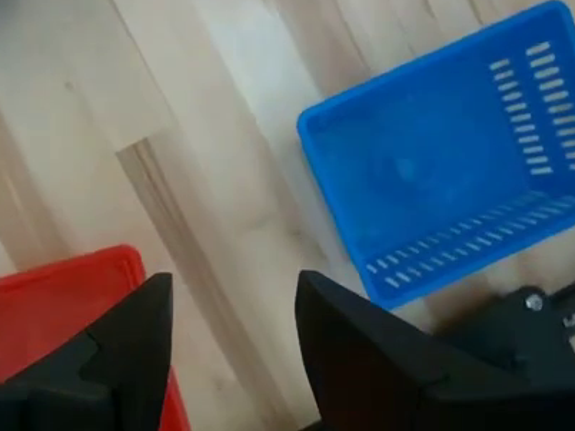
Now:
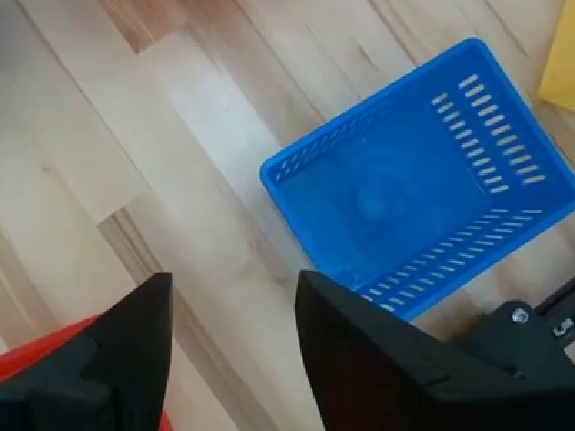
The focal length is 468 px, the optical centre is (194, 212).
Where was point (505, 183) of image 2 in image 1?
[549, 166]
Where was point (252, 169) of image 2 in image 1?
[287, 117]
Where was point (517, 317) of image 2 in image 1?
[530, 303]
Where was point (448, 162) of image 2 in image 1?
[494, 135]
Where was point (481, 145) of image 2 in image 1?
[533, 121]
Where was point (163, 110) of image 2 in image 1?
[200, 39]
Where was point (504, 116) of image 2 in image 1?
[568, 93]
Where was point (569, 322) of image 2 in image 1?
out of view
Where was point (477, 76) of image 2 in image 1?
[549, 44]
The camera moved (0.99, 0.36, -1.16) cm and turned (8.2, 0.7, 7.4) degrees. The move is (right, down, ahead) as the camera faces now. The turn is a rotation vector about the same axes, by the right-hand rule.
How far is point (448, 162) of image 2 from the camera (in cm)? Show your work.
In image 1: (494, 135)
Lens distortion: small
Without the rotation = (494, 135) rotated by (-8.2, -0.7, -7.4) degrees = (473, 166)
Parallax in x = 473 - 448 = 25 px
Pixels from centre = 473 - 194 = 279 px
Depth = (focal length * move right - pixels from centre * move ahead) / parallax = (468 * 0.99 - 279 * (-1.16)) / 25 = (463.32 - (-323.64)) / 25 = 786.96 / 25 = 31.5 cm
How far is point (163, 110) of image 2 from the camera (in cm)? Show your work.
In image 1: (200, 39)
Lens distortion: small
Without the rotation = (200, 39) rotated by (-8.2, -0.7, -7.4) degrees = (177, 113)
Parallax in x = 177 - 163 = 14 px
Pixels from centre = 177 - 194 = -17 px
Depth = (focal length * move right - pixels from centre * move ahead) / parallax = (468 * 0.99 - (-17) * (-1.16)) / 14 = (463.32 - 19.72) / 14 = 443.6 / 14 = 31.7 cm
